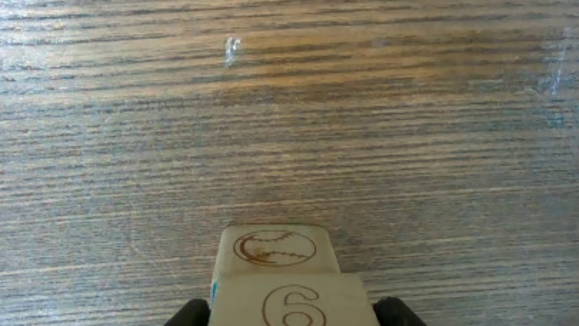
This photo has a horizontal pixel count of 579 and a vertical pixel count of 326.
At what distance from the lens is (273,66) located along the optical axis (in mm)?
119

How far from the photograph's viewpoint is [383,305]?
0.090m

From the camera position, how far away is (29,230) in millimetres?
128

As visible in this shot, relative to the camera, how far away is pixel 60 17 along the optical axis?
0.115 meters

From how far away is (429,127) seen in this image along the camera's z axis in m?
0.125

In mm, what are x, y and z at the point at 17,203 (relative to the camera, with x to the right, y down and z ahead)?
(-73, 11, 126)

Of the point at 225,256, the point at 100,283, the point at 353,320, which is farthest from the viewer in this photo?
the point at 100,283

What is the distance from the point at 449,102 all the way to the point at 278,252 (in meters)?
0.060

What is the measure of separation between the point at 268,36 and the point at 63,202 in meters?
0.071

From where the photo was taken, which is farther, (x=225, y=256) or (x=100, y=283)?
(x=100, y=283)

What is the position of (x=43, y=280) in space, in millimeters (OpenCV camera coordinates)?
(-69, 33, 132)

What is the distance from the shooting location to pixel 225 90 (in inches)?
4.74

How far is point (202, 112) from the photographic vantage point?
0.399 ft

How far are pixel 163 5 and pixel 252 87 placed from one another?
0.030 meters

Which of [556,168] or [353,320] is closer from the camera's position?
[353,320]

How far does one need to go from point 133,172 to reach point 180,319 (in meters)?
0.054

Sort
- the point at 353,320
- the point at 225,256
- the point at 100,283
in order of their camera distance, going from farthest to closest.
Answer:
the point at 100,283
the point at 225,256
the point at 353,320

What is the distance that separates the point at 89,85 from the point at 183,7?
0.031 m

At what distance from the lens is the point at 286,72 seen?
0.393 ft

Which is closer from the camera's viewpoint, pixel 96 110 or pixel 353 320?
pixel 353 320

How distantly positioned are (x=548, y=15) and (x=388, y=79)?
4.5 centimetres

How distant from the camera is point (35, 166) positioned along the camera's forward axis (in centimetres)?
12.4

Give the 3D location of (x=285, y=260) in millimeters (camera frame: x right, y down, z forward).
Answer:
(-1, 23, 108)
